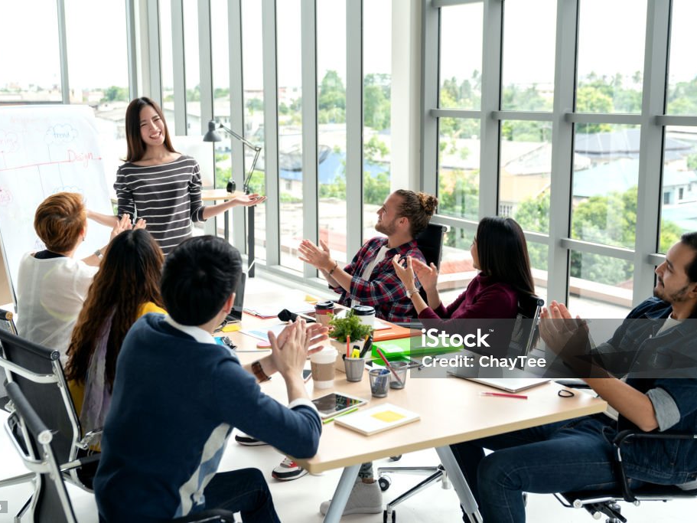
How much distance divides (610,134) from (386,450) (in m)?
2.95

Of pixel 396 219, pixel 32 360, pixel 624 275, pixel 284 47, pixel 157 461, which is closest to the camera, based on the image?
pixel 157 461

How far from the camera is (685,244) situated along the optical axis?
8.05ft

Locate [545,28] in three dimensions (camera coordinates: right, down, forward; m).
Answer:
(1.14, -1.35, 4.72)

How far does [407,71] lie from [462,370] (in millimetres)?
3267

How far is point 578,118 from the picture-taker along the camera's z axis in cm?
454

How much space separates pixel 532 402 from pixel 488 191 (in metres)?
2.92

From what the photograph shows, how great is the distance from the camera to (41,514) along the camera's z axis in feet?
7.22

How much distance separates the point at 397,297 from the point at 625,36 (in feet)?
6.28

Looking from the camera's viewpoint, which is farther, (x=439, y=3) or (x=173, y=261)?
(x=439, y=3)

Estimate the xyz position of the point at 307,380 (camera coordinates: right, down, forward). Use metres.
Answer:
(-0.13, 0.39, 2.63)

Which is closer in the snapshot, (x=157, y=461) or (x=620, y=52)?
(x=157, y=461)

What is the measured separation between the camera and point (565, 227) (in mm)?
4700

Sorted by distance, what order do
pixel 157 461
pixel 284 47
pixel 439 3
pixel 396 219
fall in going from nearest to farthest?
pixel 157 461 → pixel 396 219 → pixel 439 3 → pixel 284 47

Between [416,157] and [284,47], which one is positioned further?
[284,47]

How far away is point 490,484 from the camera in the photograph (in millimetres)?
2393

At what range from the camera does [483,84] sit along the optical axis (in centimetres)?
507

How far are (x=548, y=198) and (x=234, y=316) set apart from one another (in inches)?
90.4

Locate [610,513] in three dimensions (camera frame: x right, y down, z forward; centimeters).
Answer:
(79, 76, 246)

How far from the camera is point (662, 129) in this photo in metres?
4.14

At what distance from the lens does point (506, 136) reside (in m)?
5.09

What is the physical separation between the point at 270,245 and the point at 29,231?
3413mm

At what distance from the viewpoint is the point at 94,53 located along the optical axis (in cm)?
948
